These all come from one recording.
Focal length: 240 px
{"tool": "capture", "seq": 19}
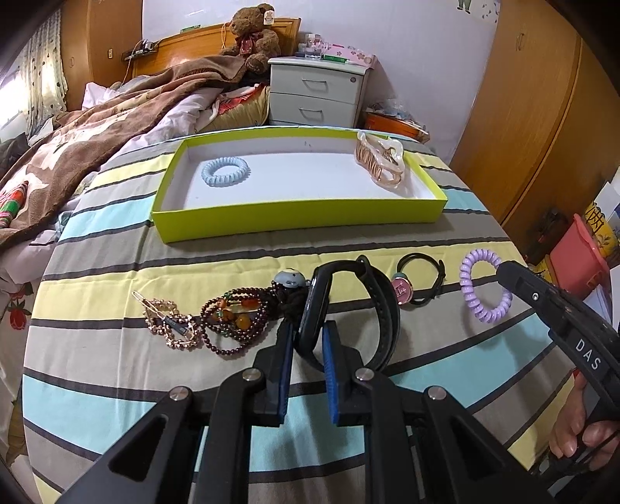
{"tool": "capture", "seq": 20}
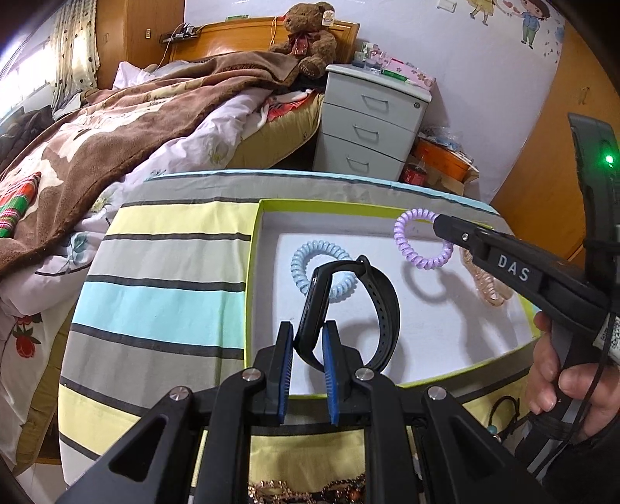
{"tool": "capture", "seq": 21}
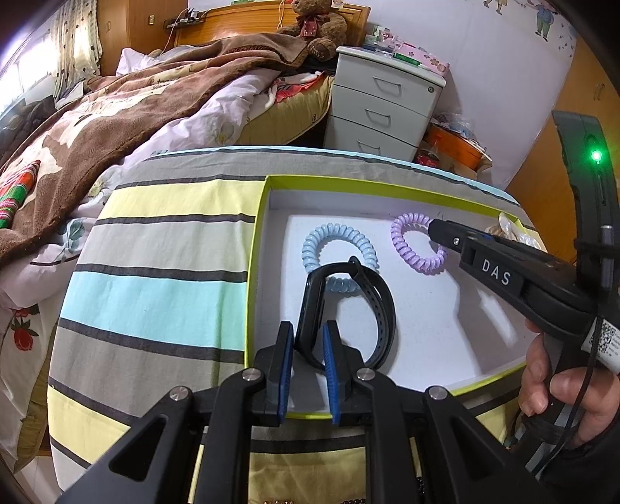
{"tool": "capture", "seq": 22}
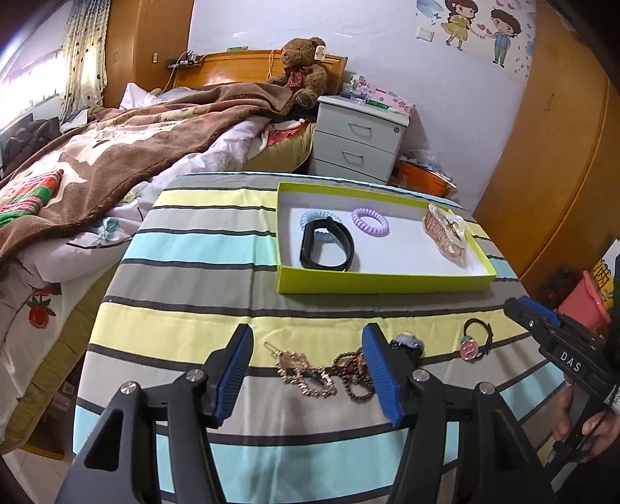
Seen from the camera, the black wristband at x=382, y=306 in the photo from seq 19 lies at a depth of 5.1 in.
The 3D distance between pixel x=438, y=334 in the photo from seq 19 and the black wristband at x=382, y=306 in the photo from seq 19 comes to 2.7 in.
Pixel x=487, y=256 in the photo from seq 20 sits 3.8 in from the camera.
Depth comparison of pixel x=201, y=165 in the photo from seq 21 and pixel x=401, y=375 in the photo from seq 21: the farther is pixel x=201, y=165 in the photo from seq 21.
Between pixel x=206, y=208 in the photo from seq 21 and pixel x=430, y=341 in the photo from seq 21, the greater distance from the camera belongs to pixel x=206, y=208 in the photo from seq 21.
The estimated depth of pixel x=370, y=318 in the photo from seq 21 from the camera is 5.7 in.
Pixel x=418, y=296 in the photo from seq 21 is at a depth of 6.2 in.
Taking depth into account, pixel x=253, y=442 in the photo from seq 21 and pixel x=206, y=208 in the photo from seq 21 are 6.8 in apart.
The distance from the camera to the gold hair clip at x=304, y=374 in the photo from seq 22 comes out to 6.5 in.
